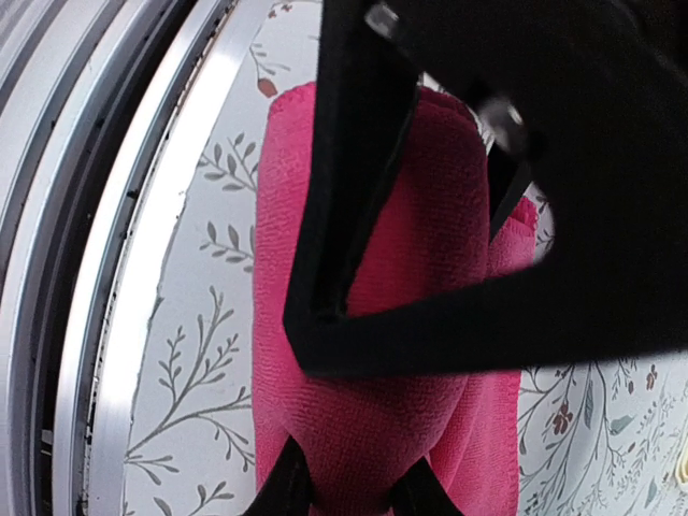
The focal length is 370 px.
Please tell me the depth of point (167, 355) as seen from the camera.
4.1 in

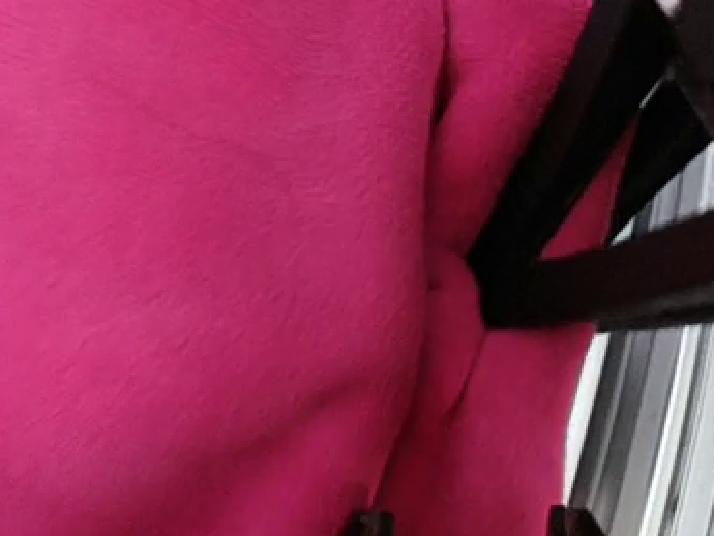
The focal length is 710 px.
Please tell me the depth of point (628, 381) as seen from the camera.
7.9 in

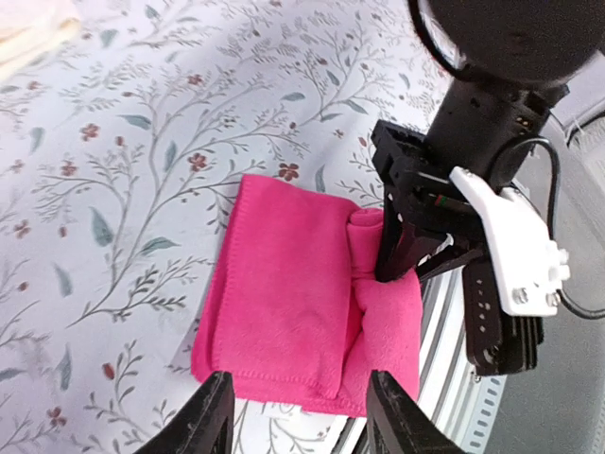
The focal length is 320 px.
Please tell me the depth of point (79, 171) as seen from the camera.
8.0 in

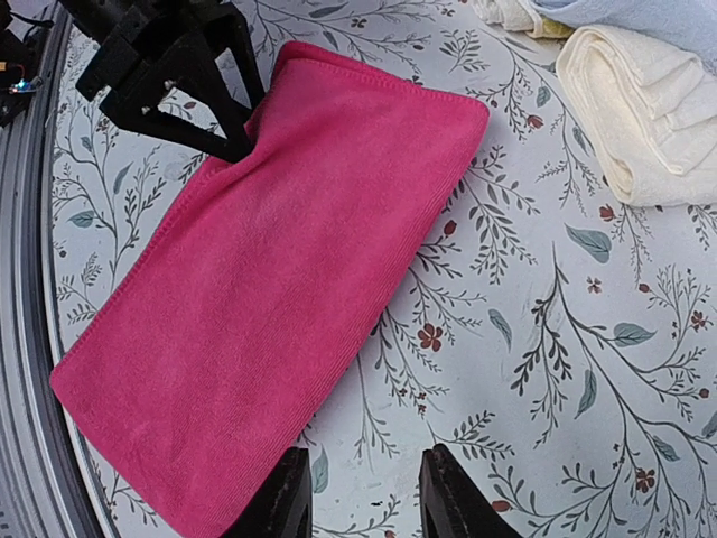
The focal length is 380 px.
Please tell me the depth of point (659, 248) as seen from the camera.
7.6 in

